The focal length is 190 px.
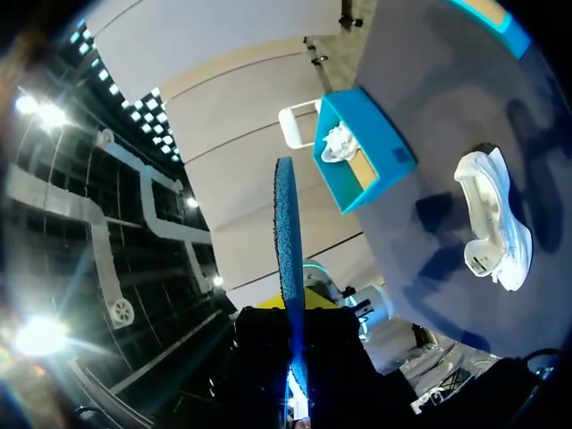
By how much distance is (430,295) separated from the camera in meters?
0.54

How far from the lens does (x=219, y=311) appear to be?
17.683 ft

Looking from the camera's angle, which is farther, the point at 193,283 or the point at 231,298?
the point at 193,283

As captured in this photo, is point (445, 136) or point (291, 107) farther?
point (291, 107)

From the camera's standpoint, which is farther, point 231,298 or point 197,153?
point 197,153

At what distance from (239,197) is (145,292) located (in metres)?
3.75

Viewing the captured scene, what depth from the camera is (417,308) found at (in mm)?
648

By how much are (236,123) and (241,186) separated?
69.0cm

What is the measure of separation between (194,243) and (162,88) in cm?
477.6

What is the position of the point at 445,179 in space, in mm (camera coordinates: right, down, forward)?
(352, -97, 342)

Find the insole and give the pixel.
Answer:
[289, 249]

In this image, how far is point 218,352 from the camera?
14.463 feet

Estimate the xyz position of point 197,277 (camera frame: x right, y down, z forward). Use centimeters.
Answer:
(-318.4, 181.4, 512.5)

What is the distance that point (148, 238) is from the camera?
3.75m

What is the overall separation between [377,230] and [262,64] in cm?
208.0

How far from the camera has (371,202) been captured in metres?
0.77

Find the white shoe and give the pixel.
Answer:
(492,219)

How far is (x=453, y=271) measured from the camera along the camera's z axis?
0.40m

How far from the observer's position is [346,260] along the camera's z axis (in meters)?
1.77
